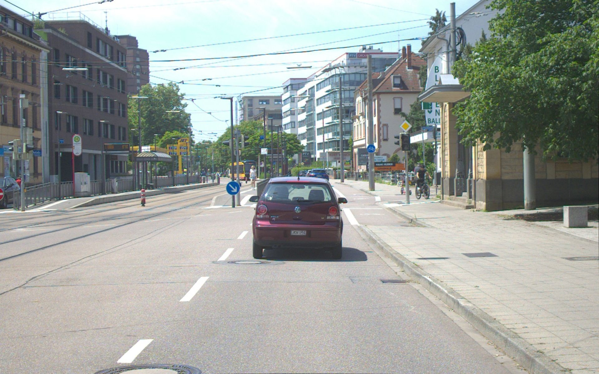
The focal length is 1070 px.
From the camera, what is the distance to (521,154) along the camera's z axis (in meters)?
35.1

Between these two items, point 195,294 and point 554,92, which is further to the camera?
point 554,92

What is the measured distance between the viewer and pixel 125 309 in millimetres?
12179

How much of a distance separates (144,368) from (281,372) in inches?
43.3

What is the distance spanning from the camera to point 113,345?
31.3 feet

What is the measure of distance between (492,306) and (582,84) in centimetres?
1662

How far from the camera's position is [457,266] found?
16537 mm

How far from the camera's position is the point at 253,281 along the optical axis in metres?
15.3

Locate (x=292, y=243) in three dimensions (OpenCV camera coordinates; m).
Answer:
(-0.08, 1.02, 18.18)

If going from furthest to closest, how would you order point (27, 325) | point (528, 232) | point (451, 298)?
1. point (528, 232)
2. point (451, 298)
3. point (27, 325)

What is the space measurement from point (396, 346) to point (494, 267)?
22.7 feet

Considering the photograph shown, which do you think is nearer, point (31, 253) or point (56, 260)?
point (56, 260)

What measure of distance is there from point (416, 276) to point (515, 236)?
7474mm

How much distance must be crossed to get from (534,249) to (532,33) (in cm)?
1053

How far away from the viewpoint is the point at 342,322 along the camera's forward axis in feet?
36.5

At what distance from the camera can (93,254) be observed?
20866 mm

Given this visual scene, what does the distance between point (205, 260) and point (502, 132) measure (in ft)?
49.4

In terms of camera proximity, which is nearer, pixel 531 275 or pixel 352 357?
pixel 352 357

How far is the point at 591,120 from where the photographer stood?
27.5 m

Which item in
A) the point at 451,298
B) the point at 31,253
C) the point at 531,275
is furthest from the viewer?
the point at 31,253

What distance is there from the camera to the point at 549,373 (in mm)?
7858

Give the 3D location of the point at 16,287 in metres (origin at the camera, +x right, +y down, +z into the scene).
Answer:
(-3.92, 1.45, 14.91)

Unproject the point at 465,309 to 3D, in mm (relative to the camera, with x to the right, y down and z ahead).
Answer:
(1867, 1406, 11918)
